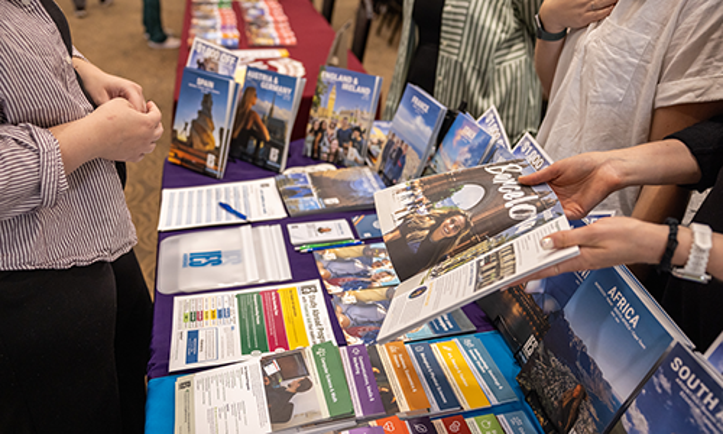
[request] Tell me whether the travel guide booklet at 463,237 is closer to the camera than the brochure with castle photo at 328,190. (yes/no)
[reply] yes
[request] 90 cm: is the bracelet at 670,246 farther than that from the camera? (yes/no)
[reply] no
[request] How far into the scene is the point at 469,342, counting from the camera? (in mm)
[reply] about 965 mm
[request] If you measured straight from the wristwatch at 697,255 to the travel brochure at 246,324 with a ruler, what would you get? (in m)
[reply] about 0.650 m
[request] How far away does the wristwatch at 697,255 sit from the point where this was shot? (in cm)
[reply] about 67.5 cm
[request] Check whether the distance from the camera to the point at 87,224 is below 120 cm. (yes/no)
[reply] yes
